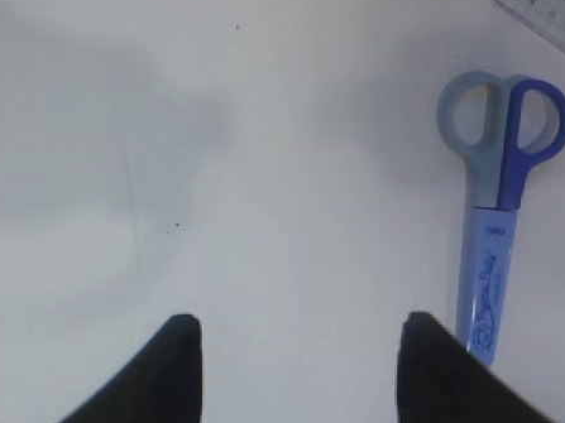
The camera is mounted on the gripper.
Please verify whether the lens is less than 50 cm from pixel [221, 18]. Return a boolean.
True
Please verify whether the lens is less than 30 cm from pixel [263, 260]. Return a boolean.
True
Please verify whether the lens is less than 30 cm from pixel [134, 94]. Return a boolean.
True
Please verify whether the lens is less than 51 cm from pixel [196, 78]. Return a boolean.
True
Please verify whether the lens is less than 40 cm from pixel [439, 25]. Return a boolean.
True
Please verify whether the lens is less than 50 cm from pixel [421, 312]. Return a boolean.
True
